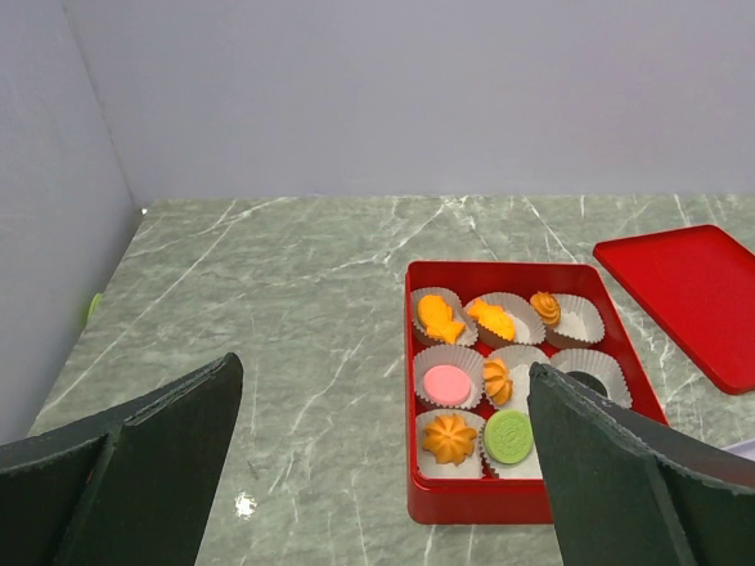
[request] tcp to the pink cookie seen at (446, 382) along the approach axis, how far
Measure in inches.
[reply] 6.7 in
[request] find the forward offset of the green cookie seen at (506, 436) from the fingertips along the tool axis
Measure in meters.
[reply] 0.104 m
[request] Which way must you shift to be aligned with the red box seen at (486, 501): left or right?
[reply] right
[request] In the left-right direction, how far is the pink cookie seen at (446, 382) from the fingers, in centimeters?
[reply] right 4.4 cm
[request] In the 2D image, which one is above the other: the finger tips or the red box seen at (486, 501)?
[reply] the finger tips
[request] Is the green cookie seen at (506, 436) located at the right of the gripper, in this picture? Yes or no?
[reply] yes
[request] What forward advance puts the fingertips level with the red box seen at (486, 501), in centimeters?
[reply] 4.4 cm
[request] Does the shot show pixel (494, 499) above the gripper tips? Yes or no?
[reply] no
